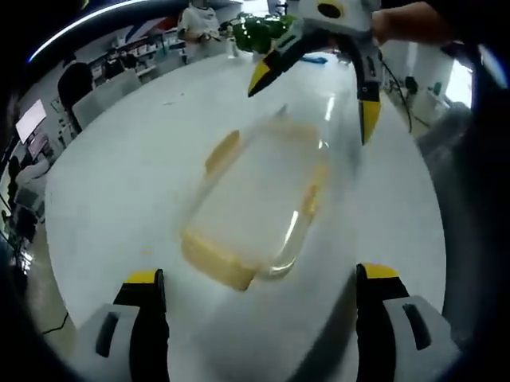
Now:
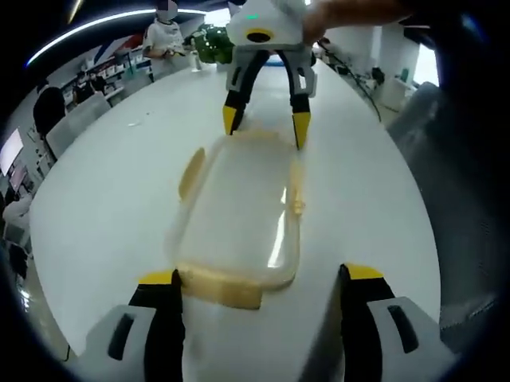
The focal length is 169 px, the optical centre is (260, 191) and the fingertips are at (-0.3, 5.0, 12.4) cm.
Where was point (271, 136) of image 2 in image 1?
[308, 130]
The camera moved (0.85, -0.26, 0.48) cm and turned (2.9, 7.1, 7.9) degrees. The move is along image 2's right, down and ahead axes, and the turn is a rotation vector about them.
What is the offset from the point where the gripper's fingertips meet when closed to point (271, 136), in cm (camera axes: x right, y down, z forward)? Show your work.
Match in image 1: (308, 130)
Lens distortion: small
Corrected for the turn = (308, 130) rotated by (-2.9, -7.1, -7.9) degrees = (278, 136)
Parallax in x = 278 - 271 = 7 px, too small to triangulate
Depth by eye ≈ 23.5 cm
Right of the camera ≈ 1.6 cm
Down from the camera ≈ -7.9 cm
From the fingertips = (right, down, depth) - fingertips = (1.6, -7.9, 23.5) - (-0.3, 5.0, 12.4) = (1.9, -12.9, 11.1) cm
Between the fingers? no
